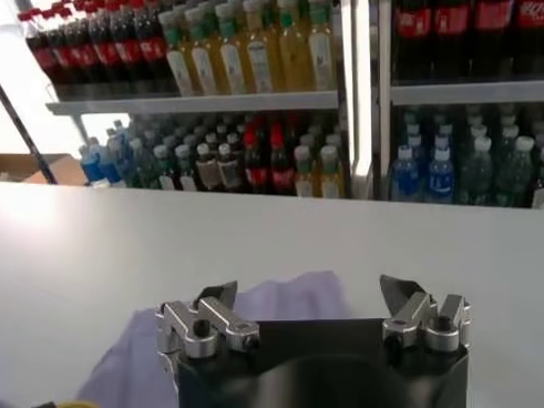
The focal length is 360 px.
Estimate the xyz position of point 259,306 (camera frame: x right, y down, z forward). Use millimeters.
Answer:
(-8, 70, 248)

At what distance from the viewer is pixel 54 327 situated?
27.0 centimetres

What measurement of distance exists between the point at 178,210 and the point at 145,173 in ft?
2.638

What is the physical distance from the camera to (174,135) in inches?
45.00

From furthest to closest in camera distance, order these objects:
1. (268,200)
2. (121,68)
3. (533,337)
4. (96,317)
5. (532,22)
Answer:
(121,68) → (532,22) → (268,200) → (96,317) → (533,337)

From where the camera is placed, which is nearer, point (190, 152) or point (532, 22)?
point (532, 22)

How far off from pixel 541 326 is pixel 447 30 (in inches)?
25.46

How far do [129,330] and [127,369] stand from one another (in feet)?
0.106

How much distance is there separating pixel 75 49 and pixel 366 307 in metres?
1.046

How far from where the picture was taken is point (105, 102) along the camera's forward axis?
39.85 inches

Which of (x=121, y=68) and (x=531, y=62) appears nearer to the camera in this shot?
(x=531, y=62)

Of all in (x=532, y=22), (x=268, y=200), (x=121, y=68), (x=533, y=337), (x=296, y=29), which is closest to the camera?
(x=533, y=337)

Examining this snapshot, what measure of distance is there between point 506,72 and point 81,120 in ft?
6.399

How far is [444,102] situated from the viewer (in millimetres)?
723

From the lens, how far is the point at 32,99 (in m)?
1.993

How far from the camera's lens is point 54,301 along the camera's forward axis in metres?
0.294

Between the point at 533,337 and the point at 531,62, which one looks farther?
the point at 531,62

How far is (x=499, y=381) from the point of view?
0.589 feet

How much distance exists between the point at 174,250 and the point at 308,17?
2.130 feet

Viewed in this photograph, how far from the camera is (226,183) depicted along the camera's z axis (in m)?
1.010

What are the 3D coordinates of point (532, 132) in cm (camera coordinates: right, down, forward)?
(60.3, -16.6, 79.0)

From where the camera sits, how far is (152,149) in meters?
1.125

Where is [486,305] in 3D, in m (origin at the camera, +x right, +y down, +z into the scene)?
(0.135, 0.064, 0.217)
